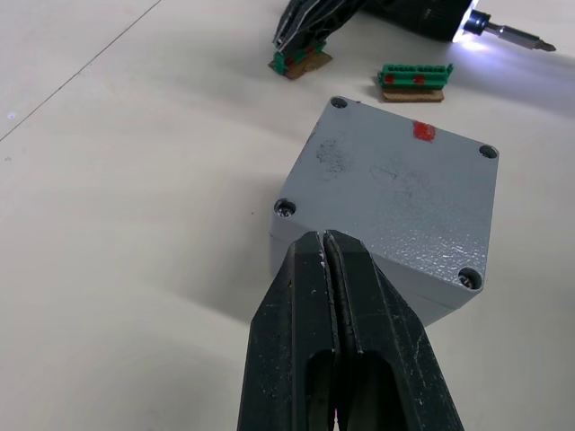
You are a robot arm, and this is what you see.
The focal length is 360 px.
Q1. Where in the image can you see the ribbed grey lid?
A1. I don't see any ribbed grey lid in this image.

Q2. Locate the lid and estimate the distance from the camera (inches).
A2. (408, 193), 5 in

